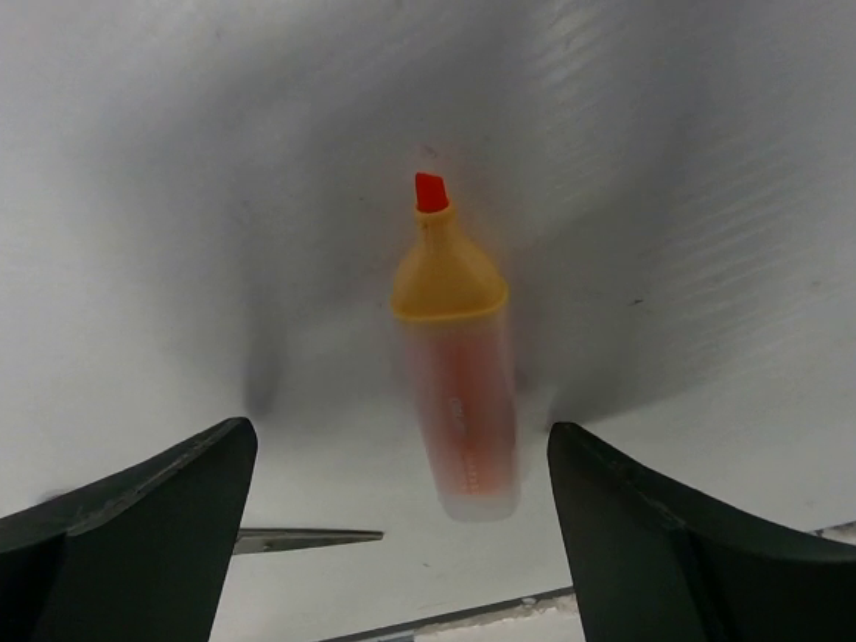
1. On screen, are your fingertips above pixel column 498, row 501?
Yes.
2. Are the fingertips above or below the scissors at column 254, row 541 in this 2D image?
In the 2D image, the fingertips are above the scissors at column 254, row 541.
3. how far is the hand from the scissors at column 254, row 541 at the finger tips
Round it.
Looks like 8 centimetres.
